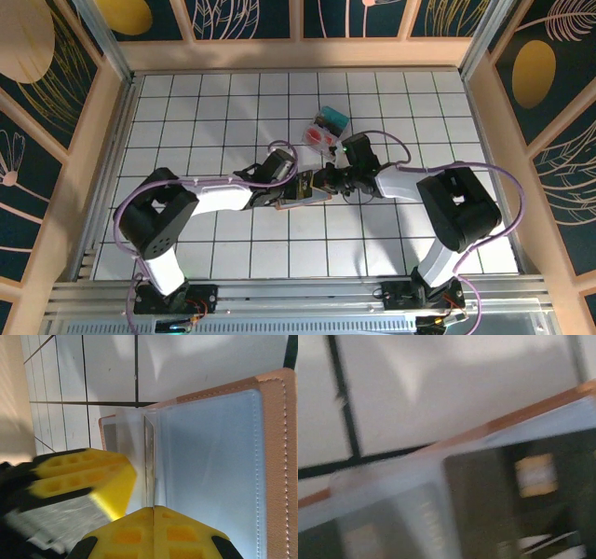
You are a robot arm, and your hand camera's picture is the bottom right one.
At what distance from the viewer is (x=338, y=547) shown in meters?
0.099

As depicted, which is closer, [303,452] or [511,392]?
[303,452]

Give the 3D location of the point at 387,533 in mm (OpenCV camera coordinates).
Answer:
(-19, 28, 104)

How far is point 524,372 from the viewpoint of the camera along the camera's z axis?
132 mm

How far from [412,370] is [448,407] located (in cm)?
1.8

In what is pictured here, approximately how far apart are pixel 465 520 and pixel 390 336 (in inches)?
2.70

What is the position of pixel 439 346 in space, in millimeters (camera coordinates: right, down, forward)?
(-3, -37, 122)

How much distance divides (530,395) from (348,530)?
85mm

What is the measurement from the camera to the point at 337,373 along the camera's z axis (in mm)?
109

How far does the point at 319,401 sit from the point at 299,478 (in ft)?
0.082

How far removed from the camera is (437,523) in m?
0.109

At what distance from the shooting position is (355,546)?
100mm

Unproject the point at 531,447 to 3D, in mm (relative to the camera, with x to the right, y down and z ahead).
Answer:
(26, 0, 99)

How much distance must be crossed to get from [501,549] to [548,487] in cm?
2.4

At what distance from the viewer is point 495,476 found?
100mm

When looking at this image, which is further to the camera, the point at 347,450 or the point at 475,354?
the point at 475,354

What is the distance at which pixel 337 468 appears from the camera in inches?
4.06

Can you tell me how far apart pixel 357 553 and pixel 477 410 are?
0.066 meters

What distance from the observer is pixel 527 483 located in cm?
9.8

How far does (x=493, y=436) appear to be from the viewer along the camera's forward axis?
0.121m
